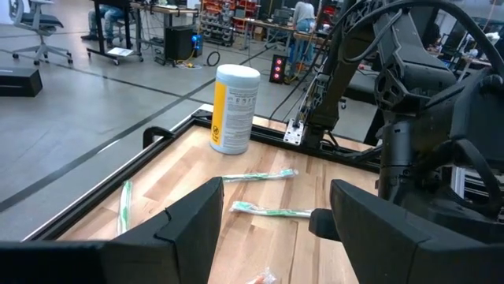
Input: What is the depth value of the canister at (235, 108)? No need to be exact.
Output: The depth is 62cm.
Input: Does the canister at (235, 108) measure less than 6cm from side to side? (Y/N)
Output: N
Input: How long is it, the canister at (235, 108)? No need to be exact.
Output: Somewhere around 22cm.
